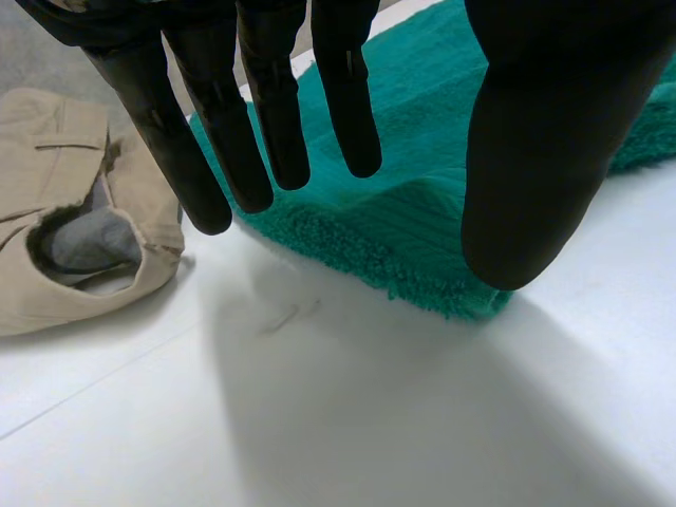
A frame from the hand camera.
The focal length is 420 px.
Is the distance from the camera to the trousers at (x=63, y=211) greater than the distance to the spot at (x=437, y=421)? Yep
